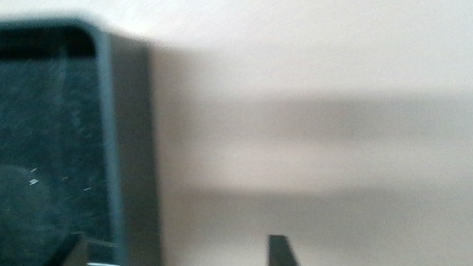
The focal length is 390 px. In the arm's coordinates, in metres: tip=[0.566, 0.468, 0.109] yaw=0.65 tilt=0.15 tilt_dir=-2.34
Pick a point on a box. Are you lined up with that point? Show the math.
Box: pixel (128, 168)
Going straight down, the gripper lands at: (212, 172)
Gap right in the image ≈ -0.031 m
Gap up in the image ≈ 0.026 m
Image right, in the arm's axes = (cos(yaw), sin(yaw)) = (cos(0.65), sin(0.65)) = (0.796, 0.605)
Image up, in the arm's axes = (-sin(yaw), cos(yaw)) = (-0.605, 0.796)
Move = gap right * image right + gap up * image up = -0.031 * (0.796, 0.605) + 0.026 * (-0.605, 0.796) = (-0.040, 0.002) m
Goal = tip + move = (0.566, 0.468) + (-0.040, 0.002) = (0.526, 0.470) m
Distance to move = sqrt((-0.040)^2 + 0.002^2) = 0.040 m
Lined up (within 0.02 m)? 0.040 >= 0.02, so no
